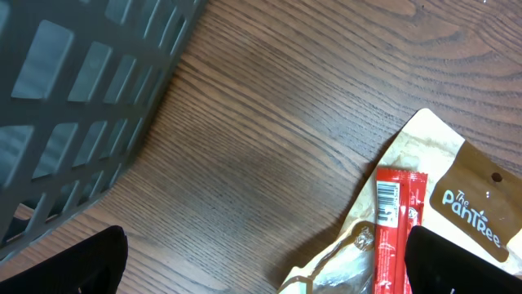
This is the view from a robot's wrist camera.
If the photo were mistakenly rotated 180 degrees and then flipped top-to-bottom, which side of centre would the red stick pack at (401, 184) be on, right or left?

left

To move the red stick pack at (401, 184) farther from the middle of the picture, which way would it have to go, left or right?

right

